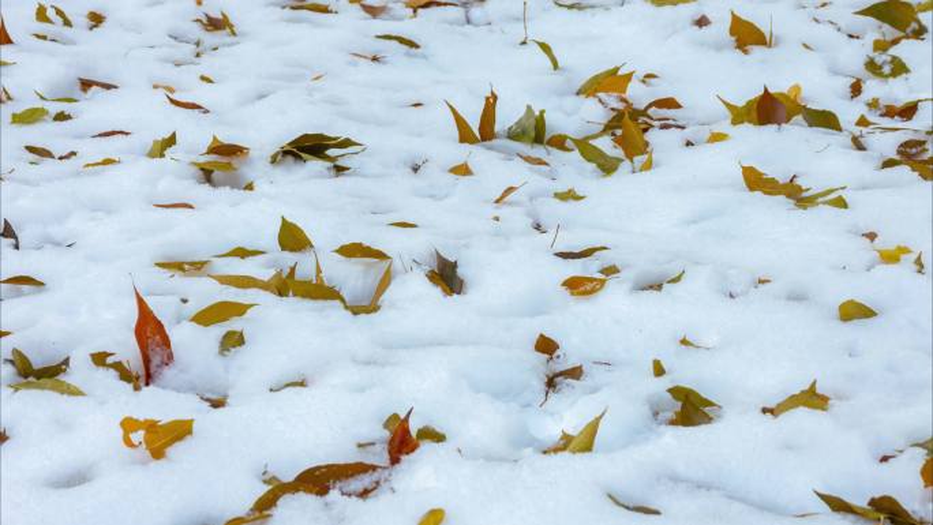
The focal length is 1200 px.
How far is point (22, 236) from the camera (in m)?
1.287
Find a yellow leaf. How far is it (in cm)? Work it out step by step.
Pixel: (48, 386)
Opposite edges: (10, 385), (83, 393)
Apparent size = sqrt((83 - 10)^2 + (393 - 385)^2) = 73 px
Physical size: about 6.5 cm
Distance = focal length * physical size / apparent size = 1200 * 6.5 / 73 = 106.8 cm
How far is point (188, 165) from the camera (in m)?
1.422
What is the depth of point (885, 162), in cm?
138.5
